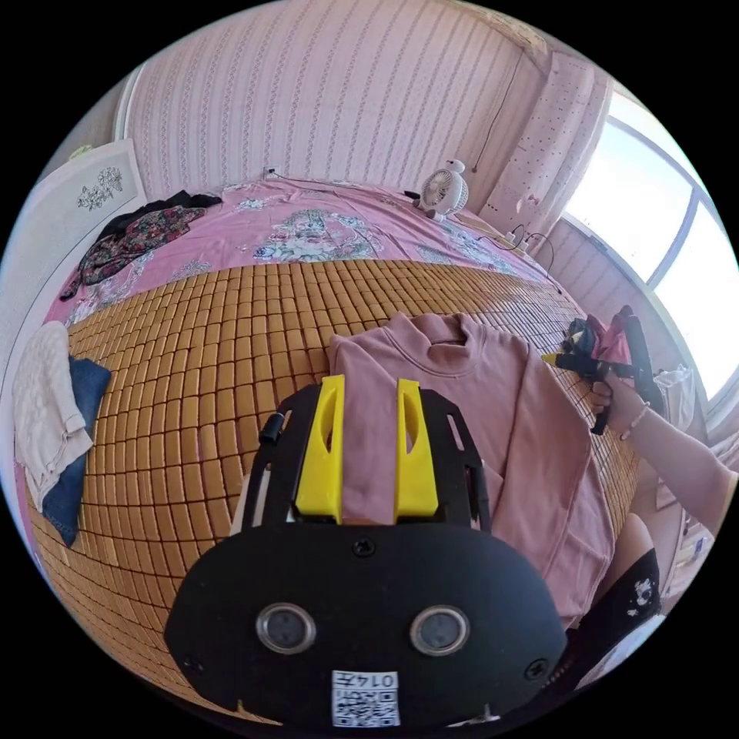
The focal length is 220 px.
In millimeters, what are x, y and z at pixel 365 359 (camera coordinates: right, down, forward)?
(-8, -17, 223)

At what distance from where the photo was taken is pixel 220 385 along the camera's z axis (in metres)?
0.199

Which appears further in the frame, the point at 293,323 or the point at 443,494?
the point at 293,323

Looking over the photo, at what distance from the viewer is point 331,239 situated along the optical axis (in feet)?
1.415

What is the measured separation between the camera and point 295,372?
22.9 centimetres

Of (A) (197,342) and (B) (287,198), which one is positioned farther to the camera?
(B) (287,198)

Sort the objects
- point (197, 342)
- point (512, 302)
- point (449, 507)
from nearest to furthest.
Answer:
1. point (449, 507)
2. point (197, 342)
3. point (512, 302)

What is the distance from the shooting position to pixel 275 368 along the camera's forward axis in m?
0.226

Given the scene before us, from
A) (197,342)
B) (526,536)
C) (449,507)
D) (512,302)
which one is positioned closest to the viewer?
(449,507)

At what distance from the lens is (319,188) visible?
703 millimetres

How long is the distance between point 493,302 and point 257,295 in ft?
1.536

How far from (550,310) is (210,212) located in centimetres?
114.3

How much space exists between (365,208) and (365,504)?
31.97 inches

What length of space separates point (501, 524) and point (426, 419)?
205 mm

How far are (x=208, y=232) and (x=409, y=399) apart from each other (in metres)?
0.647

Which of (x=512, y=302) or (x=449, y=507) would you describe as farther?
(x=512, y=302)

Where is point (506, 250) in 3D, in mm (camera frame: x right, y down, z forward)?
(601, -565, 766)

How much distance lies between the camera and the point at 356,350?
0.739 feet

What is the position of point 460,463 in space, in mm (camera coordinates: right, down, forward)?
(33, 32, 73)

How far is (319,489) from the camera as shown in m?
0.064

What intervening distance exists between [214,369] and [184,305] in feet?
0.507

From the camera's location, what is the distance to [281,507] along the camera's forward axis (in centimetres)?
5.7

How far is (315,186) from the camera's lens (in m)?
0.709
